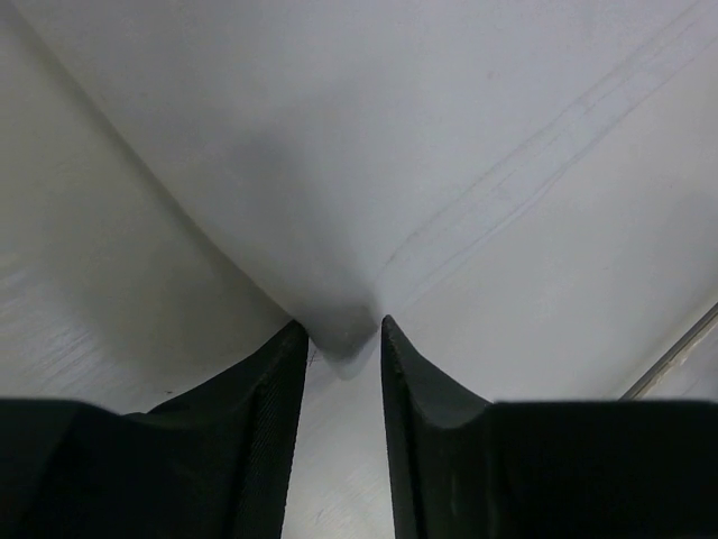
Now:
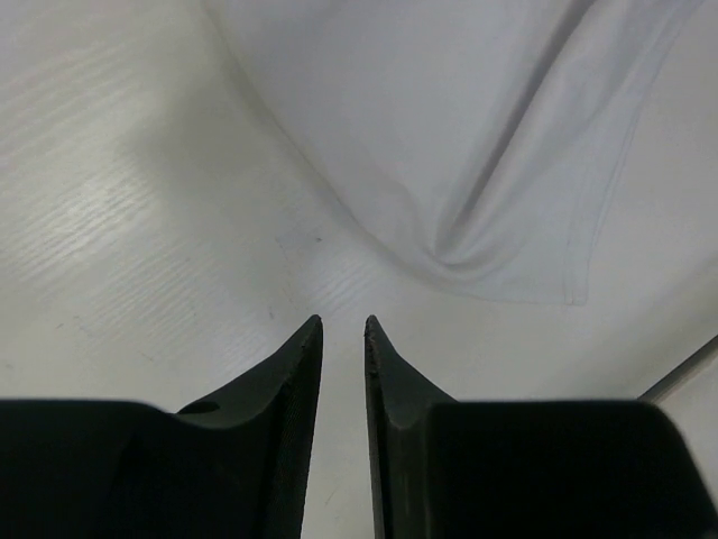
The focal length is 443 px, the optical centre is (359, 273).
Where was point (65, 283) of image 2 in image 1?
out of view
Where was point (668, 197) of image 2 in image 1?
[617, 274]
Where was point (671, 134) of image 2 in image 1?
[636, 206]
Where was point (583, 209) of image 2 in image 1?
[539, 298]
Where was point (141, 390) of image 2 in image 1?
out of view
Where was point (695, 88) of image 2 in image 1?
[667, 154]
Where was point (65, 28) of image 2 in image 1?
out of view
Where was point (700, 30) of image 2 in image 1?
[688, 87]
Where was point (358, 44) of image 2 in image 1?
[244, 53]
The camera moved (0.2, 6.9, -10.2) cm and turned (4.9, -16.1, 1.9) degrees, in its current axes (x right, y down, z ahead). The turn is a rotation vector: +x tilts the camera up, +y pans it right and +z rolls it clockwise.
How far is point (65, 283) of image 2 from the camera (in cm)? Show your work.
Same point in image 1: out of view, so can't triangulate
Depth by eye ≈ 21.0 cm
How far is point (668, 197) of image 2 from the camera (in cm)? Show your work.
Same point in image 1: (617, 274)
Lens distortion: small
Without the rotation = (617, 274) rotated by (-4.9, 16.1, -1.9) degrees = (825, 304)
Parallax in x = 825 - 668 = 157 px
Pixels from centre = 825 - 359 = 466 px
Depth = (focal length × move right - pixels from centre × move ahead) / parallax = (443 × 0.2 - 466 × (-10.2)) / 157 = (88.6 - (-4753.2)) / 157 = 4841.8 / 157 = 30.8 cm
